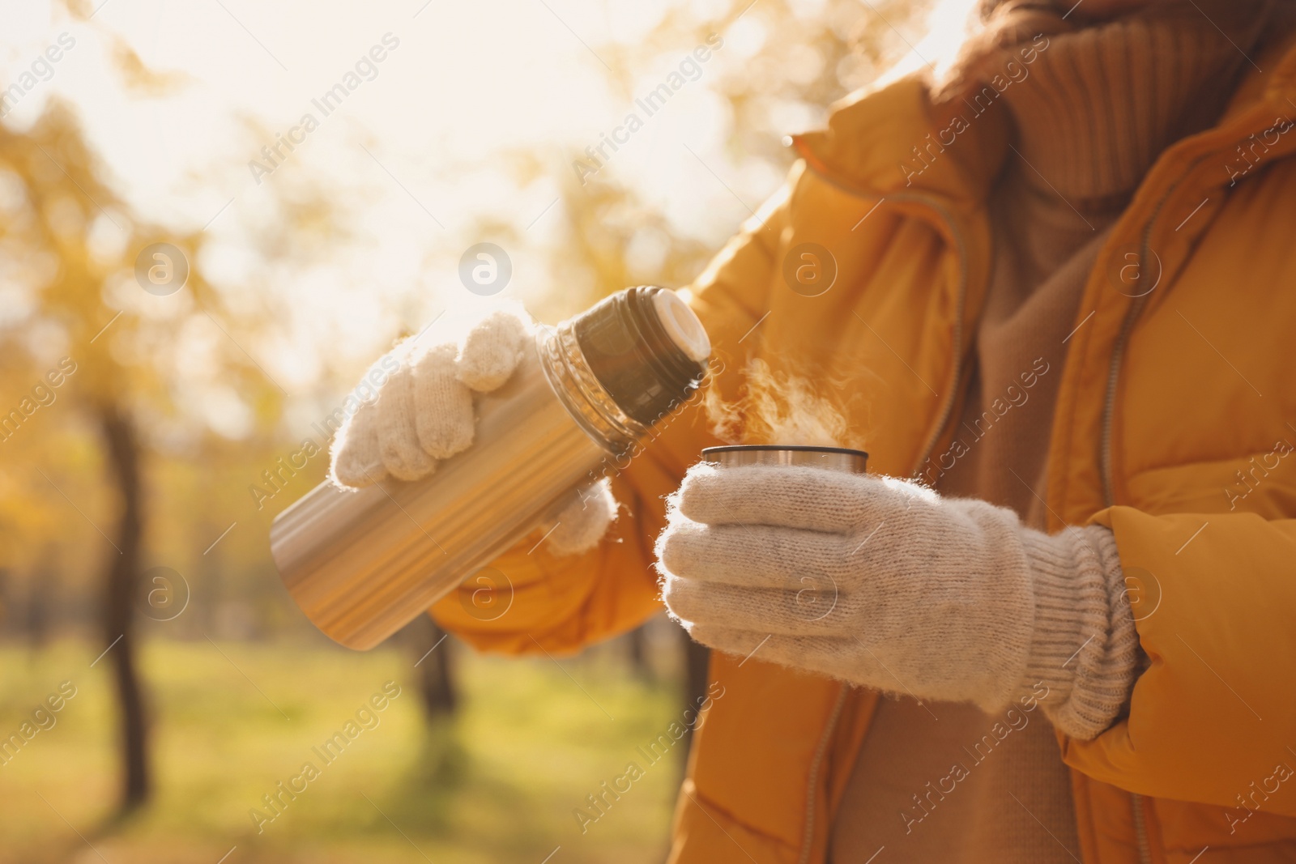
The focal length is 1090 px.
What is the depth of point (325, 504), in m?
0.545
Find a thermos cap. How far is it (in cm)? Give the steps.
Position in the image: (645, 350)
Edges: (604, 300), (684, 401)
Size in the image = sqrt((684 - 604)**2 + (401 - 300)**2) = 129 px
True size ~ 5.6 cm
Depth = focal length * true size / size in the image = 1090 * 5.6 / 129 = 47.3 cm
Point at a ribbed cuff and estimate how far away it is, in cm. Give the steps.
Position in the image: (1080, 628)
Edges: (1072, 527), (1088, 740)
Size in the image = sqrt((1088 - 1072)**2 + (740 - 527)**2) = 214 px
True size ~ 8.4 cm
Depth = focal length * true size / size in the image = 1090 * 8.4 / 214 = 42.8 cm
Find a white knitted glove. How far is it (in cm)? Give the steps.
Position in the image: (898, 591)
Edges: (665, 533), (1136, 645)
Size in the image = sqrt((1136 - 665)**2 + (645 - 533)**2) = 484 px
True size ~ 19.1 cm
Depth = focal length * true size / size in the image = 1090 * 19.1 / 484 = 43.0 cm
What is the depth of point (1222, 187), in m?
0.519
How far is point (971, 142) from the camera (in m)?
0.611
